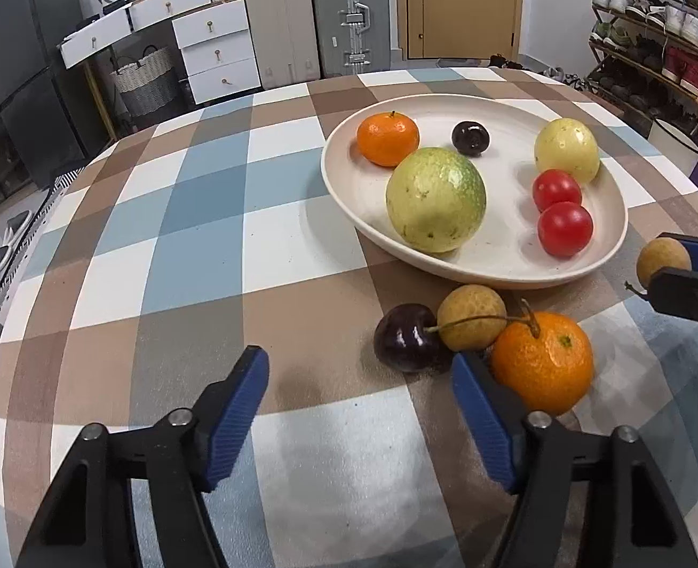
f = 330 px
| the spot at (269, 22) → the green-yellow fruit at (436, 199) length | 176.6 cm |
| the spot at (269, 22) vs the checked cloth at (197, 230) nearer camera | the checked cloth at (197, 230) |
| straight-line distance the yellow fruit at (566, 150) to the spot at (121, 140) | 56.1 cm |
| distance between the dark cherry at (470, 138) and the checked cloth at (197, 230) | 22.8 cm |
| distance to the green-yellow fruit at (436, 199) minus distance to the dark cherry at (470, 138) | -8.1 cm |
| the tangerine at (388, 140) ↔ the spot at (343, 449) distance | 20.5 cm |
